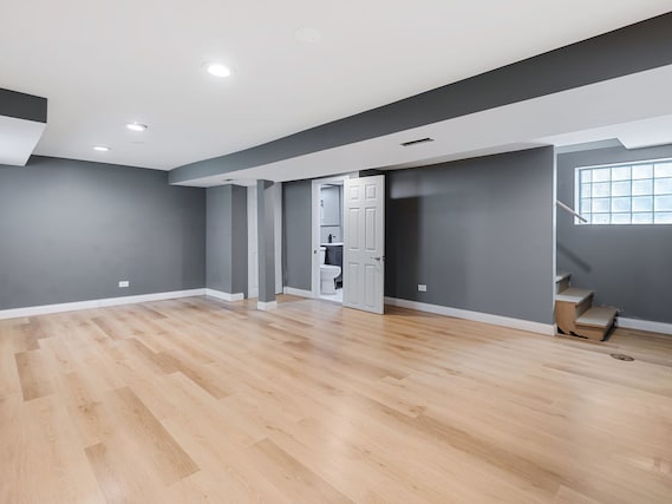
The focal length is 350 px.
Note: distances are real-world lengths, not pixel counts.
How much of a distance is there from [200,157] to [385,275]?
12.0 feet

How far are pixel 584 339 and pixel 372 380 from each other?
9.56 ft

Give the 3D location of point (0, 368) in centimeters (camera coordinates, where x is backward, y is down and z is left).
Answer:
(-315, 109, 312)

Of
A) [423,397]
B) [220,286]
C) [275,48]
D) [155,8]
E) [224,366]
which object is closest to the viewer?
[155,8]

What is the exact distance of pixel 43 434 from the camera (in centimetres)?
214

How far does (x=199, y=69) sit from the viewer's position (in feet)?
8.05

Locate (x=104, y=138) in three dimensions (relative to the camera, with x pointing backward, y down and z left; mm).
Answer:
(-4216, -1393, 2847)

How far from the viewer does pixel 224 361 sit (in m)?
3.44

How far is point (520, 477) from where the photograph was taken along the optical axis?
73.3 inches

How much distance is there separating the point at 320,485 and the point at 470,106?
267 centimetres

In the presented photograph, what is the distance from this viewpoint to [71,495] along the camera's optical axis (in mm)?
1645

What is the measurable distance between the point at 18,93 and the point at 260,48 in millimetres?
2207

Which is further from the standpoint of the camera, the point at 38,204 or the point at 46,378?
the point at 38,204

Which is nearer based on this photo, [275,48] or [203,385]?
[275,48]

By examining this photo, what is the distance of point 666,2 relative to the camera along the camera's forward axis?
1.86m

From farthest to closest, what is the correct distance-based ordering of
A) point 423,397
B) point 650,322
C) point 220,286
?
point 220,286
point 650,322
point 423,397

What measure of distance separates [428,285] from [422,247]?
62cm

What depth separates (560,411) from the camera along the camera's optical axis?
2.56 meters

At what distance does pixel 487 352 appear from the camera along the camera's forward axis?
150 inches

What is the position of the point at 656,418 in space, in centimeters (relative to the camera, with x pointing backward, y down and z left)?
(-249, 114, -219)

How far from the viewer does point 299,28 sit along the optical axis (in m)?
2.00

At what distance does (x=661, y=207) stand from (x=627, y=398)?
329 centimetres

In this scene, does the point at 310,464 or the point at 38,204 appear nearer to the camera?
the point at 310,464
